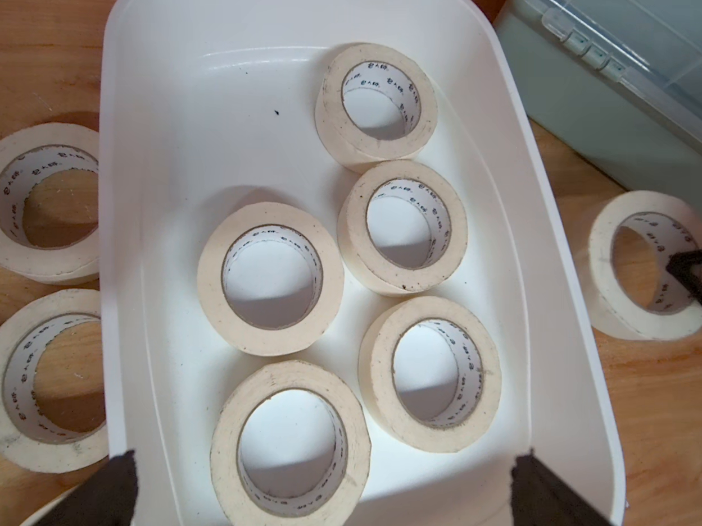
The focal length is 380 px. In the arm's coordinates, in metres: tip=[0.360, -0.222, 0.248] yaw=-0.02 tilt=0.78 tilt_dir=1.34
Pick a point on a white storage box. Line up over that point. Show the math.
White storage box: at (211, 137)
Spot straight below the gripper: (261, 410)
Error right in the picture ≈ -0.056 m
Error up in the picture ≈ 0.226 m
Picture right, in the arm's axes = (cos(yaw), sin(yaw)) = (cos(-0.02), sin(-0.02)) = (1.000, -0.020)
Picture up, in the arm's axes = (-sin(yaw), cos(yaw)) = (0.020, 1.000)
Move = error right * picture right + error up * picture up = -0.056 * (1.000, -0.020) + 0.226 * (0.020, 1.000) = (-0.051, 0.227) m
Goal = tip + move = (0.360, -0.222) + (-0.051, 0.227) = (0.309, 0.005) m
Distance to move = sqrt((-0.051)^2 + 0.227^2) = 0.233 m
Lined up to begin with (within 0.02 m)? 0.233 >= 0.02, so no
